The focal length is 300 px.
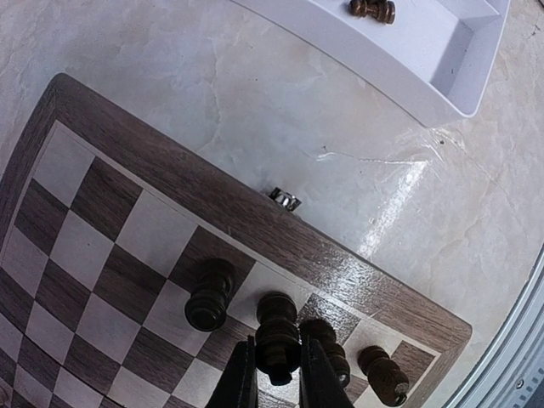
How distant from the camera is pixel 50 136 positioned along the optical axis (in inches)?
4.83

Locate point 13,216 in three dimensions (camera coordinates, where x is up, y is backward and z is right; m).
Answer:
(-0.006, -0.121, -0.143)

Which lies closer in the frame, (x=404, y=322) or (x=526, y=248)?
(x=404, y=322)

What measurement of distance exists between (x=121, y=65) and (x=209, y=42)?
0.178 ft

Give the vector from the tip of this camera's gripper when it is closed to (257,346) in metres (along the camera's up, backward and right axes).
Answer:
(0.006, 0.006, -0.006)

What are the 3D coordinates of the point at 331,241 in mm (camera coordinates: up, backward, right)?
(-17, -137, 27)

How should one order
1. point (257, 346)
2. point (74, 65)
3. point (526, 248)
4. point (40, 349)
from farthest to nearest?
1. point (526, 248)
2. point (74, 65)
3. point (40, 349)
4. point (257, 346)

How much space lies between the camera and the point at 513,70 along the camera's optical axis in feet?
0.559

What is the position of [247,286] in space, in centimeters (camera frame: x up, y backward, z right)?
(-3.7, -13.4, -1.2)

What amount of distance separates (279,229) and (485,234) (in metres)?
0.149

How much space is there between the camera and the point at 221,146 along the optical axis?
15.5 centimetres

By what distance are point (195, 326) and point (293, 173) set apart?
3.81 inches

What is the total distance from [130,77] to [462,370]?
30.4 cm

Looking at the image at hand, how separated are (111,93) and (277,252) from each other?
129mm

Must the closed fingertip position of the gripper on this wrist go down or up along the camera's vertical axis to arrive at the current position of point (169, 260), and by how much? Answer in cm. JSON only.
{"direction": "up", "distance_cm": 2.5}

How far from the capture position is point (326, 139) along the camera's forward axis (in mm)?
160

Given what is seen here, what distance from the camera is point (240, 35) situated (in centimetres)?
15.3

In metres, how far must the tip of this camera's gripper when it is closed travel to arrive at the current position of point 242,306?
0.043

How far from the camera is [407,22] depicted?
159mm

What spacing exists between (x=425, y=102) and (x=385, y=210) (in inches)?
2.55

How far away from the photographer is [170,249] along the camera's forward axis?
0.130 metres

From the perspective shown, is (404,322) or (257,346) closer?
(257,346)

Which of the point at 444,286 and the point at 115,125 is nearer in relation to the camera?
the point at 115,125

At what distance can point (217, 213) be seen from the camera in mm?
132

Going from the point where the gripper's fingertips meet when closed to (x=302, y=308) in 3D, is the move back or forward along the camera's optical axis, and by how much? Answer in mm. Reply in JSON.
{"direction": "forward", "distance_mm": 42}

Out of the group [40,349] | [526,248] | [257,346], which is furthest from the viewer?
[526,248]

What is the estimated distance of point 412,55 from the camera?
0.160m
